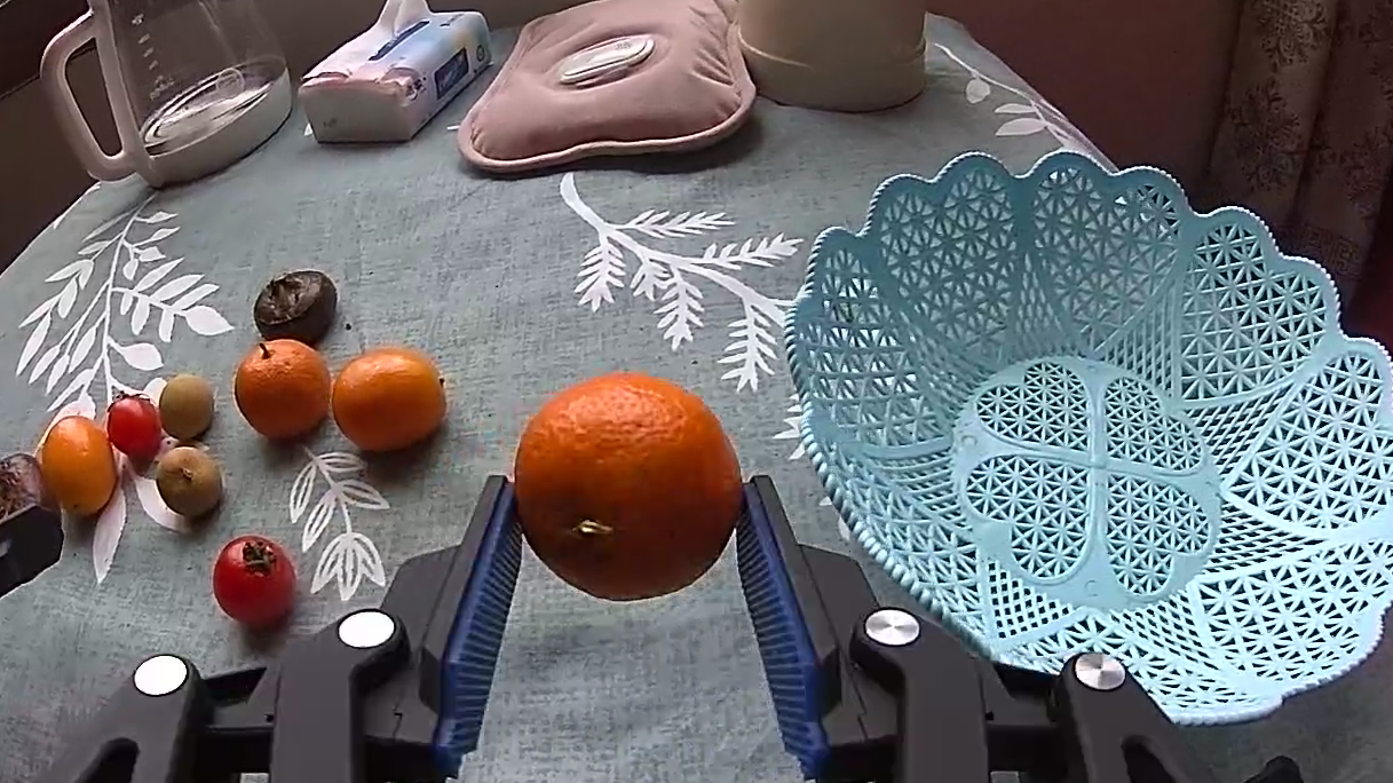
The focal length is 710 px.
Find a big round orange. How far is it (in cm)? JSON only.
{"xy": [627, 467], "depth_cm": 10.6}
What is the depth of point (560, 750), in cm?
15.8
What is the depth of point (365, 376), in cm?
23.3
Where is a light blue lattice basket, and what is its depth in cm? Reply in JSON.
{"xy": [1098, 420], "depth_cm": 20.2}
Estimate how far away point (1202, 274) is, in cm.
20.4
